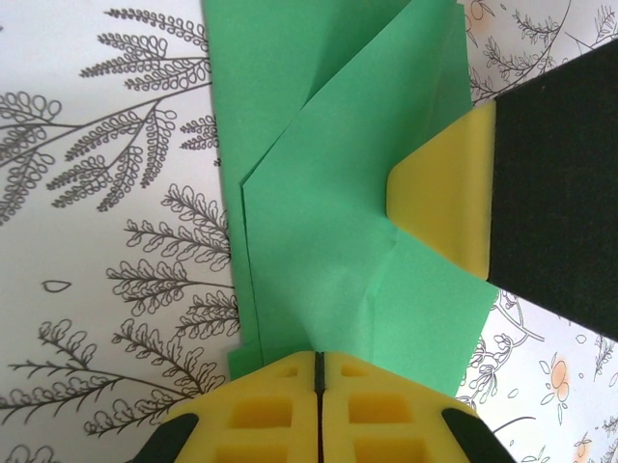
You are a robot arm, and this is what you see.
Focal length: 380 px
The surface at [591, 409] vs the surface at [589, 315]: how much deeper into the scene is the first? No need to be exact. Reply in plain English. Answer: 12 cm farther.
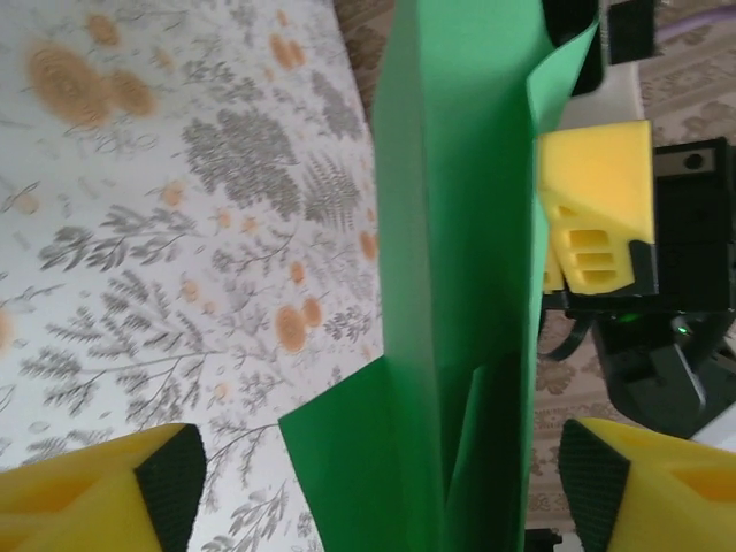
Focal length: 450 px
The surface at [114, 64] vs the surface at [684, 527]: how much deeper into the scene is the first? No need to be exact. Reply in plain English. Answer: 22 cm farther.
